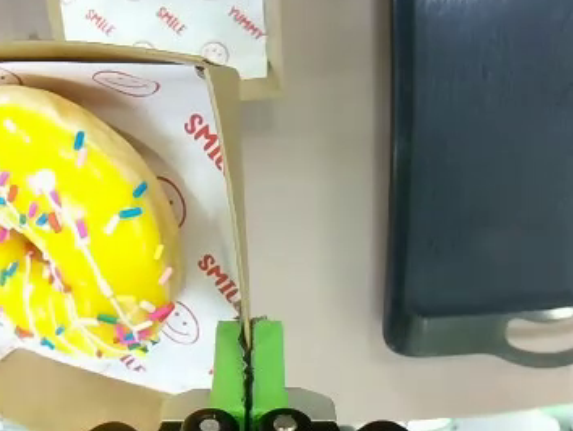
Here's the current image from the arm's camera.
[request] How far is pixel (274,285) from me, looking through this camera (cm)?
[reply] ~43.8 cm
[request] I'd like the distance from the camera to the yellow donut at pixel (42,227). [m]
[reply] ~0.137 m
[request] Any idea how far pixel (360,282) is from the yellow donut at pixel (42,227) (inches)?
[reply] ~12.7 in
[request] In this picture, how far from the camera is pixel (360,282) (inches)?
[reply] ~17.2 in
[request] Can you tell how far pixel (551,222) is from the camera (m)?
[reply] ~0.402 m
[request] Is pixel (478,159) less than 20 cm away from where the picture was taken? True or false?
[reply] False
